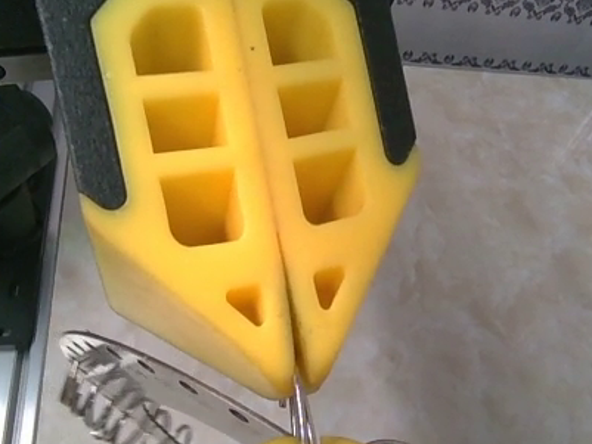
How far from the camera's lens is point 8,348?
1.340 ft

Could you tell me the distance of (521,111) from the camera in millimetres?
687

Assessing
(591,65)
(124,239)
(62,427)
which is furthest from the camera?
(591,65)

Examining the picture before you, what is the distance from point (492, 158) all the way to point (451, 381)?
0.274 meters

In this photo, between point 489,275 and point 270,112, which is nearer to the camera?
point 270,112

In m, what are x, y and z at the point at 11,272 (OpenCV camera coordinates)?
(-0.214, 0.038, 0.438)

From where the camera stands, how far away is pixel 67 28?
81mm

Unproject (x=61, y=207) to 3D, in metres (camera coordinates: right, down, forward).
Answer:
(-0.196, -0.012, 0.491)

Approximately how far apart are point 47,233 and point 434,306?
12.90 inches

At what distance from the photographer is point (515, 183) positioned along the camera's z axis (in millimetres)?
609

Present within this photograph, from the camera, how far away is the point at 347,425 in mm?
420

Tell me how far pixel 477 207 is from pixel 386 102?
513mm

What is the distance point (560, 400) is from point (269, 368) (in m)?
0.458

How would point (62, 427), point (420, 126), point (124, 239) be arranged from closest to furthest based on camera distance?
point (124, 239), point (62, 427), point (420, 126)

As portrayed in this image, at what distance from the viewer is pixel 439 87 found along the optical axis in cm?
68.5

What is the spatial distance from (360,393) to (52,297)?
9.68 inches

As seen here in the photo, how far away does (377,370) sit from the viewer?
0.451 m

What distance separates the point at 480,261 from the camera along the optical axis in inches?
21.10

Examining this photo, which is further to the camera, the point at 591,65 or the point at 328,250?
the point at 591,65

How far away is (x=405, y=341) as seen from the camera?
1.547ft

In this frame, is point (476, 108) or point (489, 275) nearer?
point (489, 275)

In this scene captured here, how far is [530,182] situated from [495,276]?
0.142m

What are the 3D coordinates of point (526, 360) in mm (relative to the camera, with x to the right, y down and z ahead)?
(195, 117, 480)
